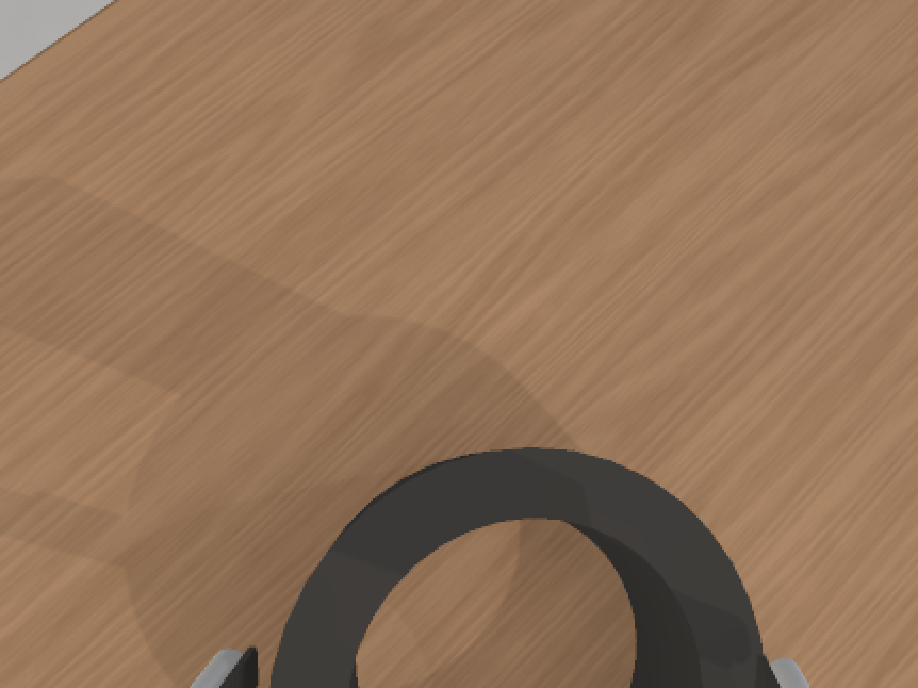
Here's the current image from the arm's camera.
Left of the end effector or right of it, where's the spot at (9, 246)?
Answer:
Left
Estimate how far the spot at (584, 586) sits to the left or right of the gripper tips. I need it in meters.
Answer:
Right 0.018m
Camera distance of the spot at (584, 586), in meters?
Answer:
0.220m
